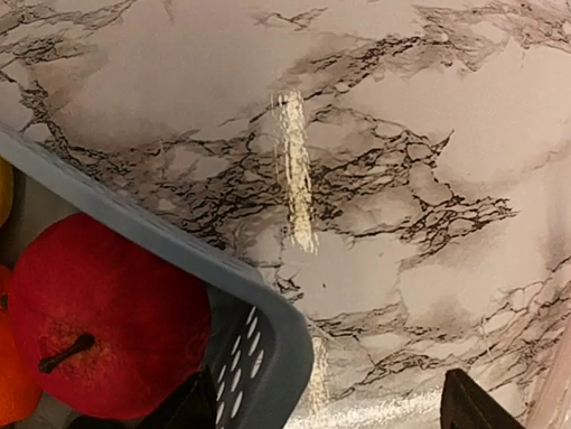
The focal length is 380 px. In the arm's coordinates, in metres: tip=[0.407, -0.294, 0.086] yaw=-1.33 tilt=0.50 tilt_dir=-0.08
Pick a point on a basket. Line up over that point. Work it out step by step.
Basket: at (251, 389)
Where the gripper would land: (300, 317)
Error right in the picture ≈ -0.020 m
Error up in the picture ≈ 0.002 m
Picture right, in the arm's axes = (cos(yaw), sin(yaw)) = (cos(-1.33), sin(-1.33)) = (0.238, -0.971)
Picture up, in the arm's axes = (-sin(yaw), cos(yaw)) = (0.971, 0.238)
Move = error right * picture right + error up * picture up = -0.020 * (0.238, -0.971) + 0.002 * (0.971, 0.238) = (-0.003, 0.020) m
New position = tip + move = (0.407, -0.294) + (-0.003, 0.020) = (0.404, -0.274) m
Distance to move = sqrt((-0.003)^2 + 0.020^2) = 0.02022 m
Lined up to begin with (within 0.02 m)? 0.02022 >= 0.02, so no
